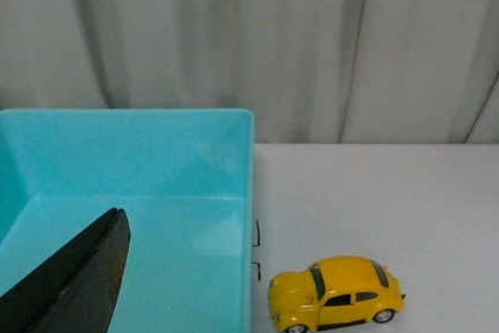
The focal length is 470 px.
Width-wise, the yellow beetle toy near (335, 294) comes in at 0.051m.
The maximum extent of the yellow beetle toy near (335, 294) is roughly 0.104m.
